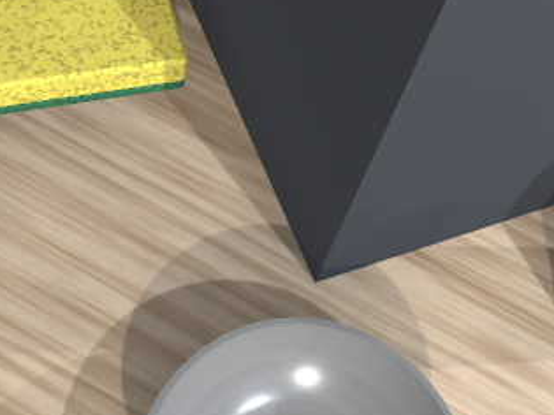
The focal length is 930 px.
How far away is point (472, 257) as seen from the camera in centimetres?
48.1

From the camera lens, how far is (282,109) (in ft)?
1.437

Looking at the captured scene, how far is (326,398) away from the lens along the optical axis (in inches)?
16.75

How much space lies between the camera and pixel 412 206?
422 millimetres

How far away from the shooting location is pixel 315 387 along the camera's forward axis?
425mm

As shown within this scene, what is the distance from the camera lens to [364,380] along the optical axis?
1.383ft

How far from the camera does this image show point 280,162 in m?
0.461
